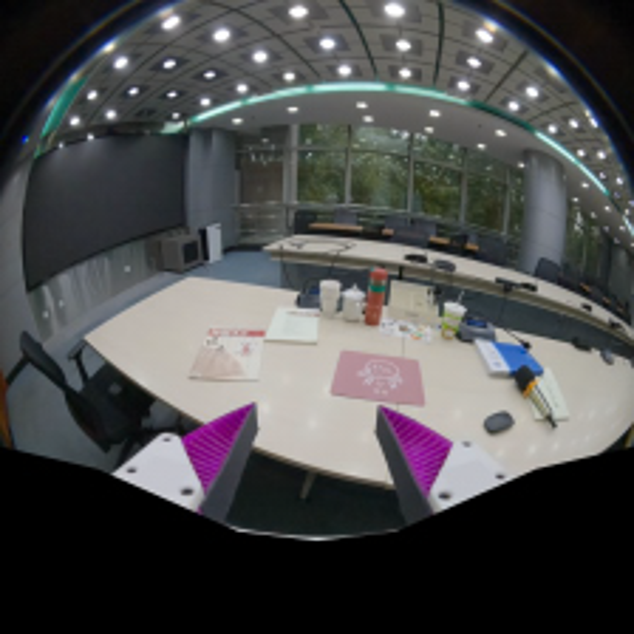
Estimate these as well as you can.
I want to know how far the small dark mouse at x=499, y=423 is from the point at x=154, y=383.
distance from the small dark mouse at x=499, y=423 to the point at x=154, y=383 is roughly 38.8 in
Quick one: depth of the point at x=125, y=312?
In this image, the depth of the point at x=125, y=312 is roughly 39.3 in.
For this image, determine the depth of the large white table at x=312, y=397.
Along the camera's viewing axis, the large white table at x=312, y=397 is 24.3 in out.
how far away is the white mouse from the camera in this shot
This photo doesn't show any white mouse.
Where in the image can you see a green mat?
I can't tell, because I don't see any green mat.
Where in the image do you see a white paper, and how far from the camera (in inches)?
x=295, y=326, 36.0 in
